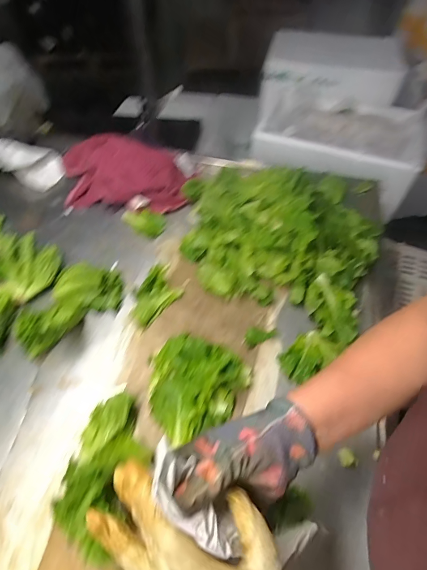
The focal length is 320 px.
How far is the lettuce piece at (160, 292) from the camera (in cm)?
54.8
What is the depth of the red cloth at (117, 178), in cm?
69.2
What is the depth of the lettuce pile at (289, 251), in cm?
60.0
